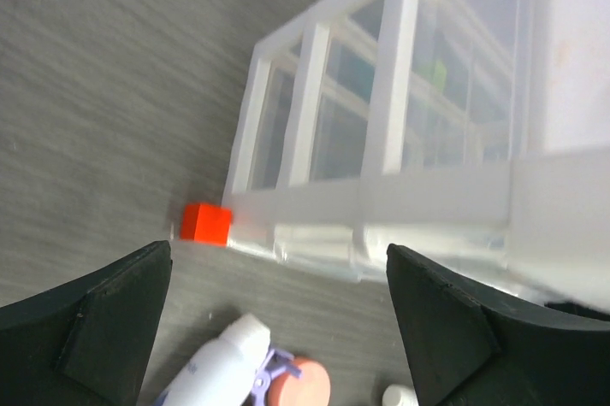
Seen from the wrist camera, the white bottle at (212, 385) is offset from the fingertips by 0.04 metres to the left.
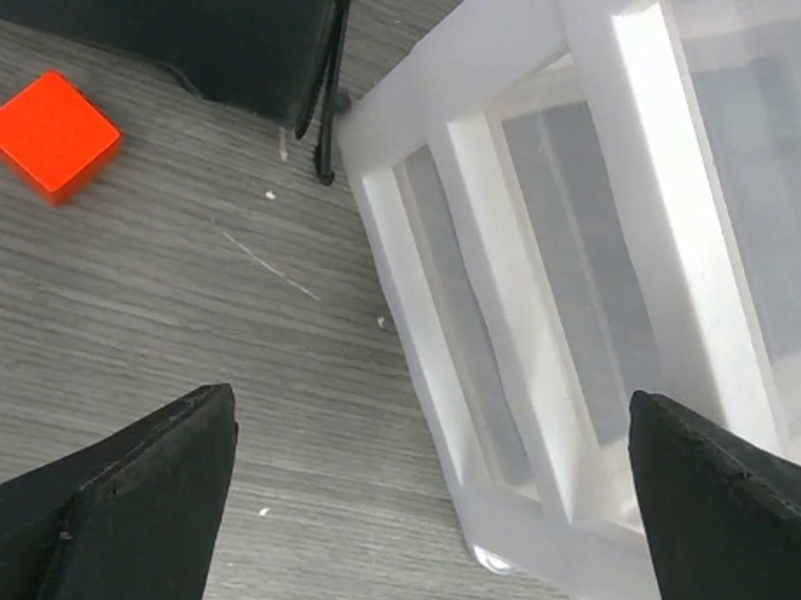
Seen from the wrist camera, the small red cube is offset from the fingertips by 0.10 metres to the left.
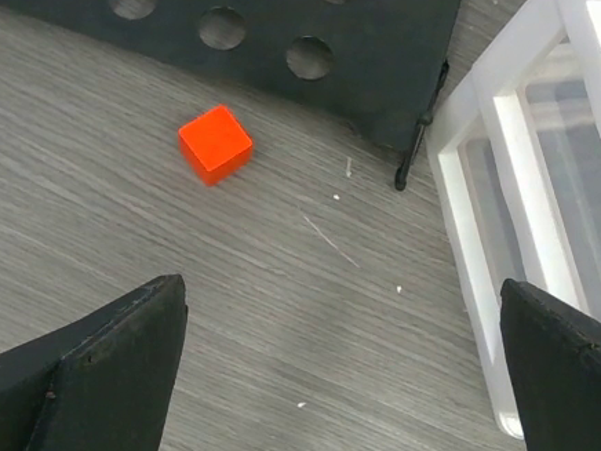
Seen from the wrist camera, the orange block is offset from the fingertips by 0.06 metres to the left.
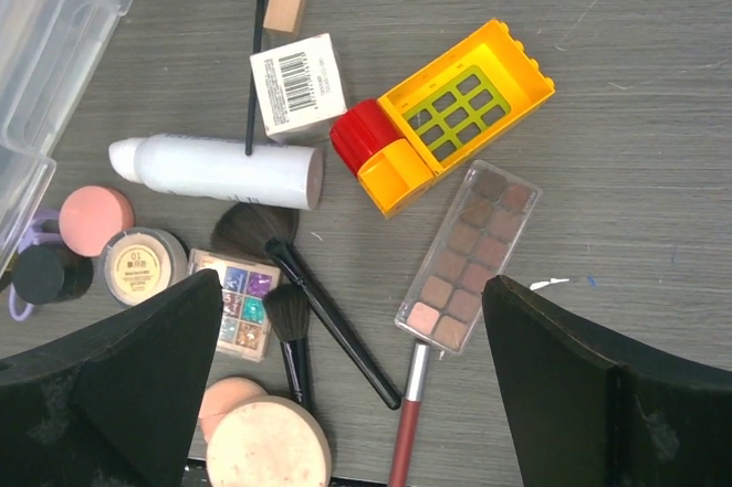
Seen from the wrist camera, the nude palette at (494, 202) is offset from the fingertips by 0.10 metres to the right.
